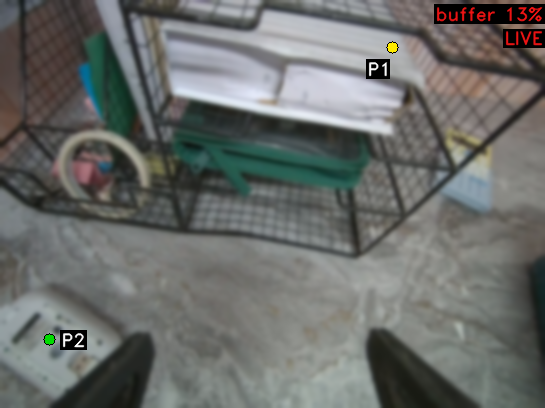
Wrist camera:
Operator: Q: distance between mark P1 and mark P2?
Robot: around 33.1 centimetres
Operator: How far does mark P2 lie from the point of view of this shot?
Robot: around 17.4 centimetres
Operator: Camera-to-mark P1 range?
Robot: around 16.1 centimetres
